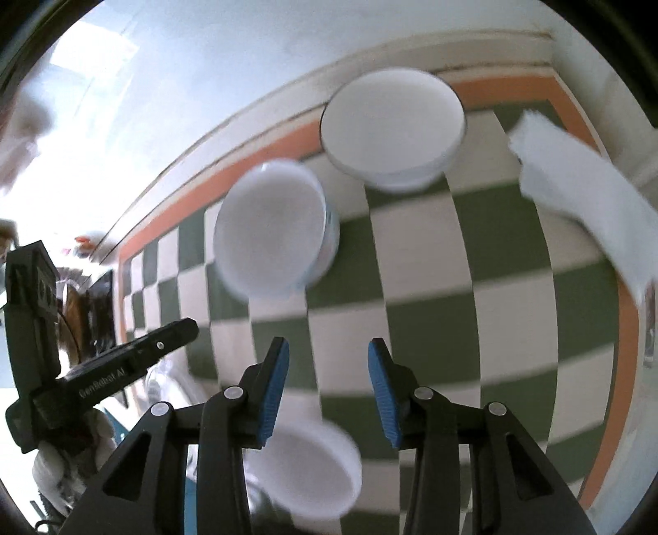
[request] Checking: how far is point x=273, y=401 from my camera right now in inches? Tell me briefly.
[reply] About 3.2 inches from the camera.
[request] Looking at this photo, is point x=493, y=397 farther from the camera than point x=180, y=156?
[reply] No.
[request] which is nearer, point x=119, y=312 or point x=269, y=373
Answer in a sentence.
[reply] Point x=269, y=373 is closest.
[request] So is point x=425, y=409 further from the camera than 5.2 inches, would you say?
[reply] No.
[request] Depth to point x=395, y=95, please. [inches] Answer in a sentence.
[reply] That's 6.4 inches.
